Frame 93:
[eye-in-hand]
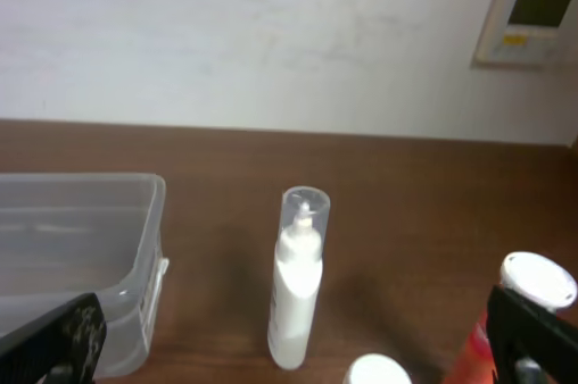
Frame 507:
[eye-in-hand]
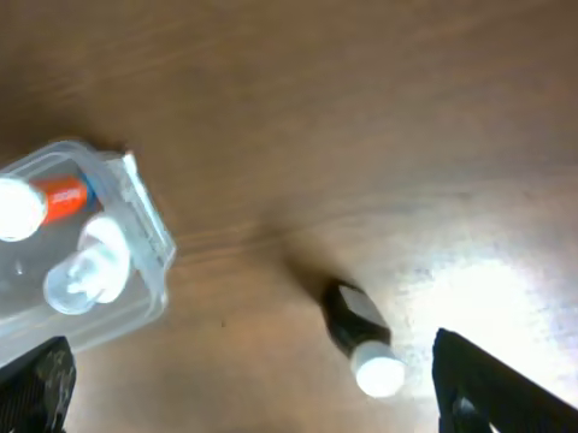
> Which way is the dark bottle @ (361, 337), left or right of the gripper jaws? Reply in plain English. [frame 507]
For the dark bottle @ (361, 337), it's right.
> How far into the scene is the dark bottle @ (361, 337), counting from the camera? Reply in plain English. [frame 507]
Roughly 27.7 cm from the viewpoint.
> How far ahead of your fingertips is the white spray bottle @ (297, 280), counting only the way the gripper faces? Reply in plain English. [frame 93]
11.0 cm from the fingertips.
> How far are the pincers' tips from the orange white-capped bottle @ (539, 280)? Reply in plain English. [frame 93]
Distance is 16.3 cm.
